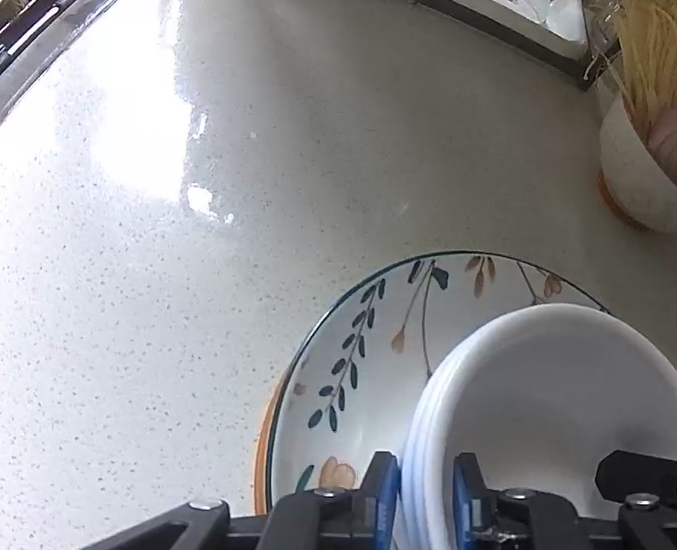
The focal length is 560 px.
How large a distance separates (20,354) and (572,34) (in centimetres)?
42.8

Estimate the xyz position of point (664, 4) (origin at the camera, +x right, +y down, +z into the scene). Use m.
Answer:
(0.191, -0.176, 0.280)

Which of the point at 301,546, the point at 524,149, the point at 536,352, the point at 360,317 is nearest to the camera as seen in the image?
the point at 301,546

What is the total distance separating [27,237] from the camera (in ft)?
0.722

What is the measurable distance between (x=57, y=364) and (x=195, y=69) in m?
0.172

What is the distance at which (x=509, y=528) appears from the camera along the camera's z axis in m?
0.095

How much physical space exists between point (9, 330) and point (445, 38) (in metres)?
0.326

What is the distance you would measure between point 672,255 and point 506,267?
0.204 metres

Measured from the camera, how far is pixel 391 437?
0.199 meters

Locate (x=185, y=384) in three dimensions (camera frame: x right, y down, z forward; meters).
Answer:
(-0.060, 0.041, 0.213)

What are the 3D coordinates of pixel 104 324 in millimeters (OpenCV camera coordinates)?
(-94, 18, 214)

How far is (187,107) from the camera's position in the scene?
0.276 m

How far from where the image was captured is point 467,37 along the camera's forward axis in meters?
0.383

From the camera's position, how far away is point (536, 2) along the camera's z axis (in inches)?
15.54

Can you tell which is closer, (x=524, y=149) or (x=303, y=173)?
(x=303, y=173)

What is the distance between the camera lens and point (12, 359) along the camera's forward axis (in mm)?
195

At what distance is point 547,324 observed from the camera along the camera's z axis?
16.4 cm

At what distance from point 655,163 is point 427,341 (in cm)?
17.2

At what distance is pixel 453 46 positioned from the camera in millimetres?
371

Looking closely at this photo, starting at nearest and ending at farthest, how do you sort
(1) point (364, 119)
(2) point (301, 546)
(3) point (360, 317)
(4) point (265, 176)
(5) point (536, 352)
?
(2) point (301, 546), (5) point (536, 352), (3) point (360, 317), (4) point (265, 176), (1) point (364, 119)

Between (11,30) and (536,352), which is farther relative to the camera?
(11,30)

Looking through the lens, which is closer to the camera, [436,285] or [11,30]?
[436,285]

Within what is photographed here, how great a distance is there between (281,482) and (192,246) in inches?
4.62
